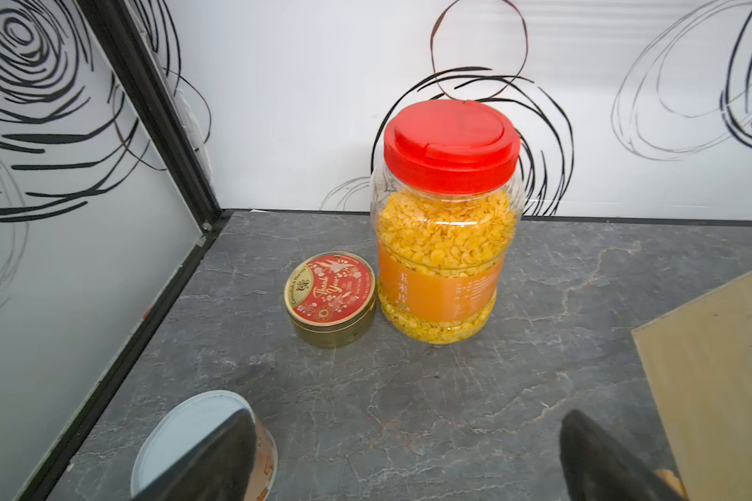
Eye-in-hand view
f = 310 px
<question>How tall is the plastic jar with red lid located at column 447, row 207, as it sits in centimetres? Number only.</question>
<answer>20.4</answer>
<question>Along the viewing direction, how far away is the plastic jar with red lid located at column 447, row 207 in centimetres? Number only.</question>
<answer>23.8</answer>
